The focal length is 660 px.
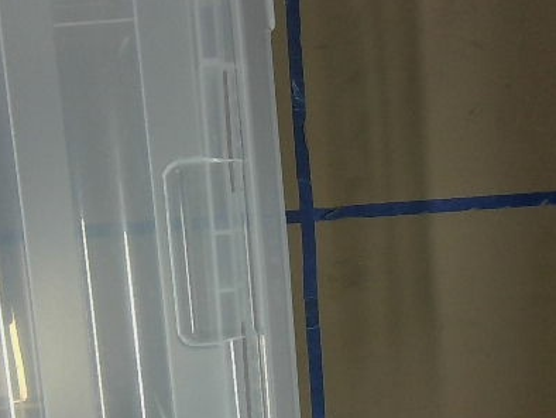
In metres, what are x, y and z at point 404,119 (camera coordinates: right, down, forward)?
(0.092, -0.065, 0.482)

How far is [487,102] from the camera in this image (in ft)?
1.582

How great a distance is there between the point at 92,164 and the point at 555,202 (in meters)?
0.339

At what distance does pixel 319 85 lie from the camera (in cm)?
47.9

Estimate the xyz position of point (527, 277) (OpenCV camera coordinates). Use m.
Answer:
(0.186, 0.051, 0.490)

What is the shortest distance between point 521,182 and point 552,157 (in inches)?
1.14

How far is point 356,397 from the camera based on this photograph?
49.2 centimetres

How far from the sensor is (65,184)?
0.475 metres

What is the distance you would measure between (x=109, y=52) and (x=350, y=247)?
8.73 inches

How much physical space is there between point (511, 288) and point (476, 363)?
2.45 inches

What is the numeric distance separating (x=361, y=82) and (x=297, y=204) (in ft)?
0.325

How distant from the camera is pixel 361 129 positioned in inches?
18.95

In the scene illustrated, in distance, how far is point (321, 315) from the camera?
0.489m

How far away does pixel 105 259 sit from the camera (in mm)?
477

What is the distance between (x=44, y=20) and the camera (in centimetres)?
46.8

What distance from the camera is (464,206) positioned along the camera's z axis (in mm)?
486

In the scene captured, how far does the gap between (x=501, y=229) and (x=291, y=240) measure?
15.6 centimetres

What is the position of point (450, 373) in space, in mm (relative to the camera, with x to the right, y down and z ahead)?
(131, 125, 493)
